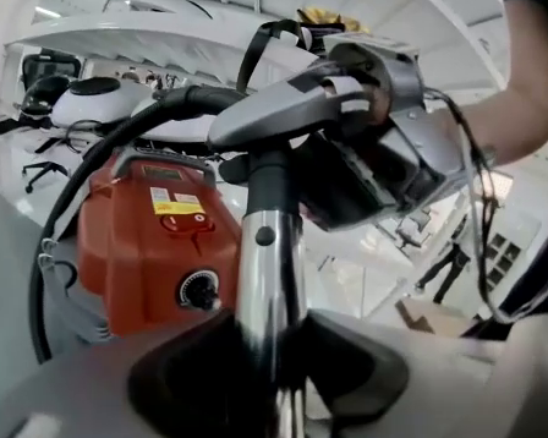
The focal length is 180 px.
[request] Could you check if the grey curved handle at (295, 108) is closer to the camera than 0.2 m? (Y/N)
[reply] Y
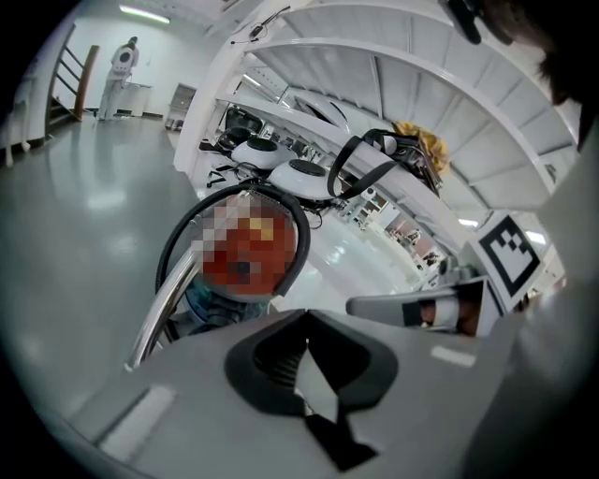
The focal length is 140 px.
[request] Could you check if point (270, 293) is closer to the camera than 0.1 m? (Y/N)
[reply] N
